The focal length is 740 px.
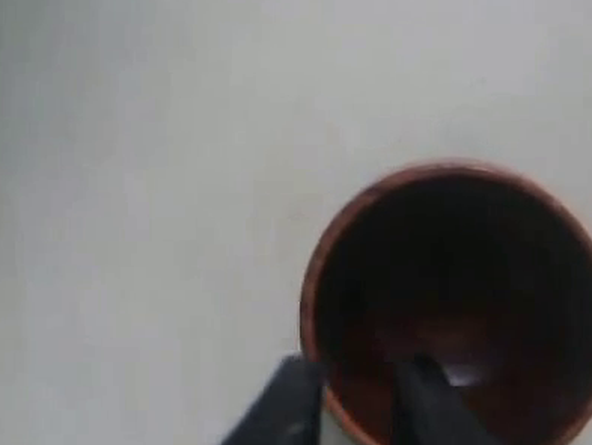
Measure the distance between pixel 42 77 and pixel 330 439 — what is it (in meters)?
0.151

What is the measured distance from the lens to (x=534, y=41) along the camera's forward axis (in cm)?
22.8

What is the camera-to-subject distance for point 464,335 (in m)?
0.216

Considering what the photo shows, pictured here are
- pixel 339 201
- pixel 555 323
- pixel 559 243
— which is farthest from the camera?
pixel 339 201

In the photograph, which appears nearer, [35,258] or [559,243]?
[559,243]

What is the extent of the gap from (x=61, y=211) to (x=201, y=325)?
60 mm

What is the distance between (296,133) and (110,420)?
0.110 meters

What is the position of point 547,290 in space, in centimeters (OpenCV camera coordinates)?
(6.4, 1.7, 18.6)

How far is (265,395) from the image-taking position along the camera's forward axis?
102 mm

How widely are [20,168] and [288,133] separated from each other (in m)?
0.090

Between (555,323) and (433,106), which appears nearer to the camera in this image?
(555,323)

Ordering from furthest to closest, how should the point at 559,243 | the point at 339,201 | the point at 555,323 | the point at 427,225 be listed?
the point at 339,201 → the point at 427,225 → the point at 555,323 → the point at 559,243

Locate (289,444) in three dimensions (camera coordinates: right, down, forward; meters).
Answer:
(-0.001, 0.026, 0.089)

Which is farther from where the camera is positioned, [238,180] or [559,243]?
[238,180]

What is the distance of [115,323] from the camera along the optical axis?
24.9 centimetres

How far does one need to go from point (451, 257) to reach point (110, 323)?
0.371 ft

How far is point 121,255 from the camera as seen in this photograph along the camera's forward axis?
25.0 cm

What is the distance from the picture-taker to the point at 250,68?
244 millimetres

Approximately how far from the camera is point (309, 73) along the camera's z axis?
24.0 cm

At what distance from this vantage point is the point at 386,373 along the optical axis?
0.210 metres

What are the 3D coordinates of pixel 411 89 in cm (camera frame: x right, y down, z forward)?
(3.7, -4.2, 23.4)

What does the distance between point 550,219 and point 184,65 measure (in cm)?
13.8

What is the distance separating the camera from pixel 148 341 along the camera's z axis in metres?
0.247
